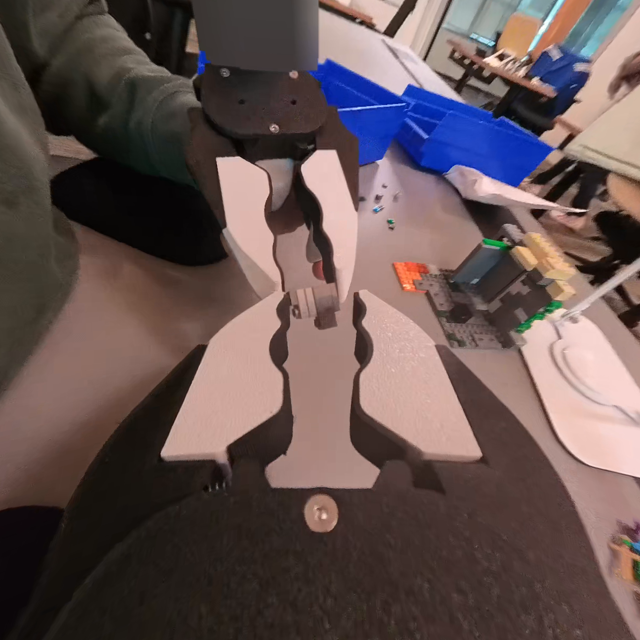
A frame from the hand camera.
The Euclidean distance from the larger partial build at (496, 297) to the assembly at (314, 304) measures 11.7 in.
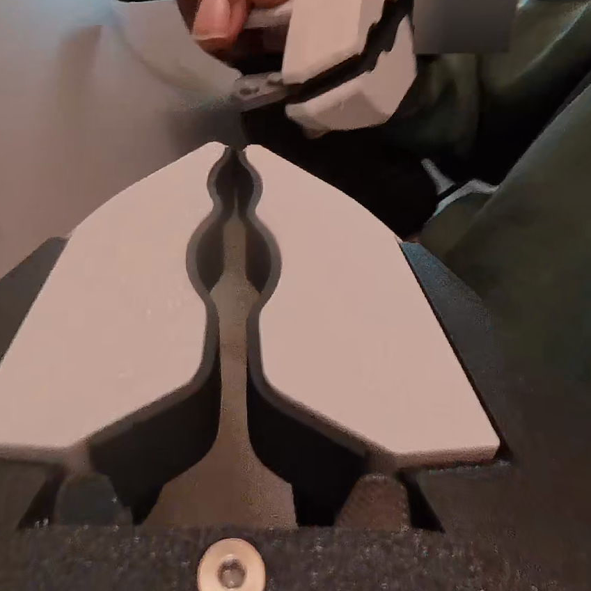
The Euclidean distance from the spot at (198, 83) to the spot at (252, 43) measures 4.4 in.
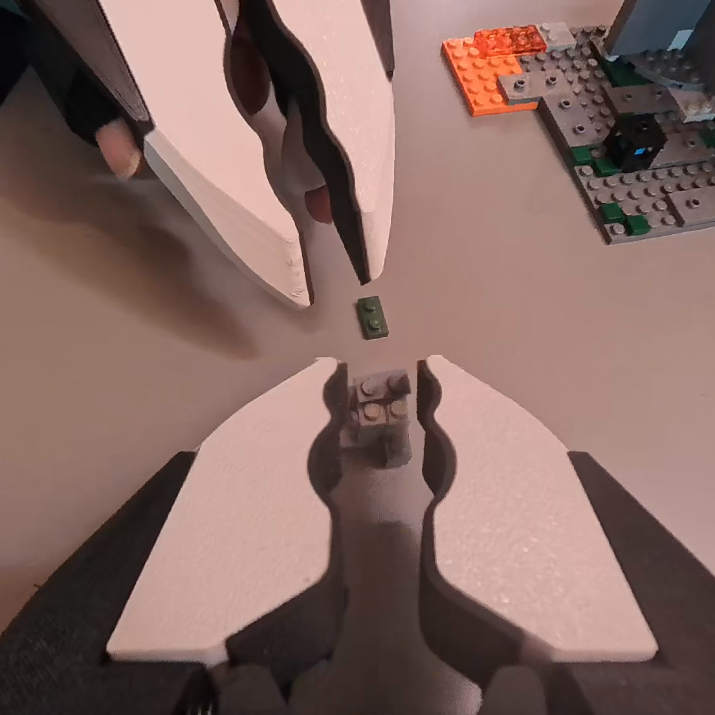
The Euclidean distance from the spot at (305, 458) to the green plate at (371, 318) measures 4.0 in.
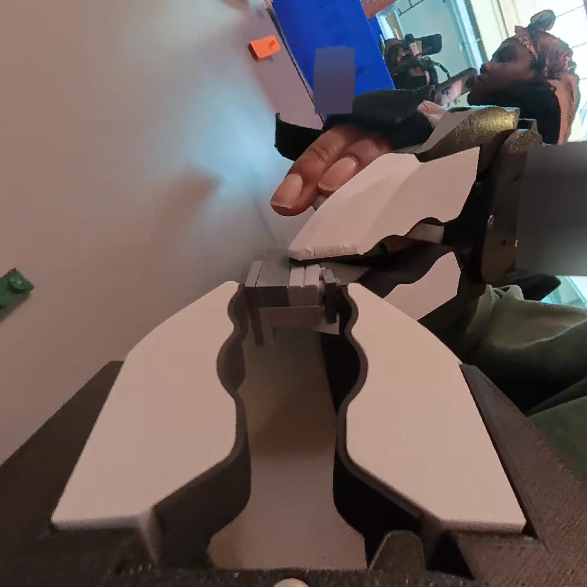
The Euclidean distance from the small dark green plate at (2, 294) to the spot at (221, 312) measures 2.5 in.
